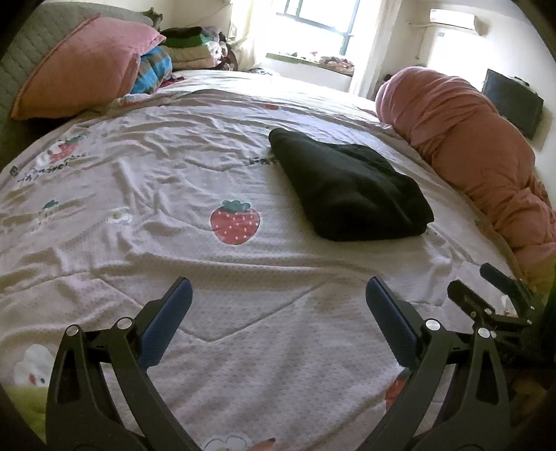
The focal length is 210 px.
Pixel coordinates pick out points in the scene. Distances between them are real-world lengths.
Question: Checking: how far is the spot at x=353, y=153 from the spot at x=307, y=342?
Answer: 33.1 centimetres.

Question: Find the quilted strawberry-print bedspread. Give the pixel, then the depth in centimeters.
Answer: x=139, y=180, 26.0 centimetres

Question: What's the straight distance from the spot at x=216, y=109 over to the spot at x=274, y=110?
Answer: 17.9 centimetres.

